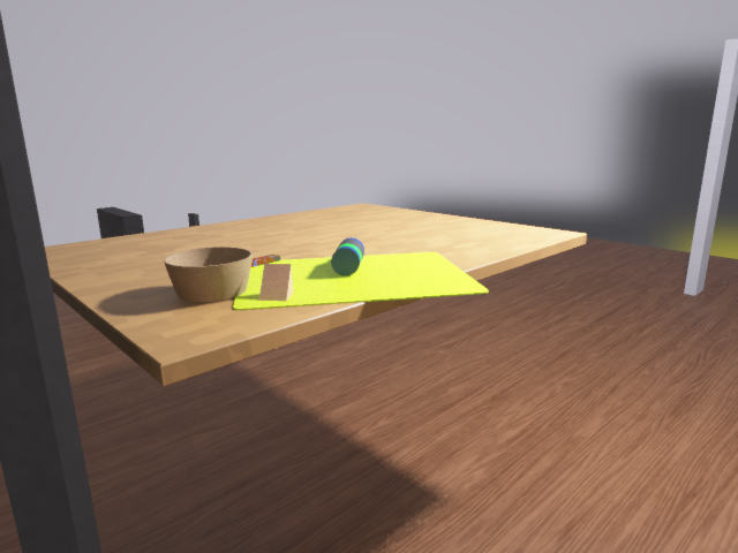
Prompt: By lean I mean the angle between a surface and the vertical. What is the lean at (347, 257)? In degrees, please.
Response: 0 deg

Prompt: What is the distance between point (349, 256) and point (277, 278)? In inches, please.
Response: 6.0 in

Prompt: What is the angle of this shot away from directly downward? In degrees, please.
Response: 74 deg

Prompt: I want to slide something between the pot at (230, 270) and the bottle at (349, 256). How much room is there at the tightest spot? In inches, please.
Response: 5.4 in

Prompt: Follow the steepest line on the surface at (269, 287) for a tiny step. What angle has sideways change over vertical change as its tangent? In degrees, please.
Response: 39 deg

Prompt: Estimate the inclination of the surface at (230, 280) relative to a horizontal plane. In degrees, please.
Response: 76 deg

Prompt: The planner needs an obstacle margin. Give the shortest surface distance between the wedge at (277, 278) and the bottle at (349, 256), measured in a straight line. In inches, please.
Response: 4.4 in

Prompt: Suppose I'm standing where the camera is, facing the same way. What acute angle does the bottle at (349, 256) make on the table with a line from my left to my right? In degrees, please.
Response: 85 deg

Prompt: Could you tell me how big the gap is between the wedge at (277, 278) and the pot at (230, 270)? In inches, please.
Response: 0.9 in

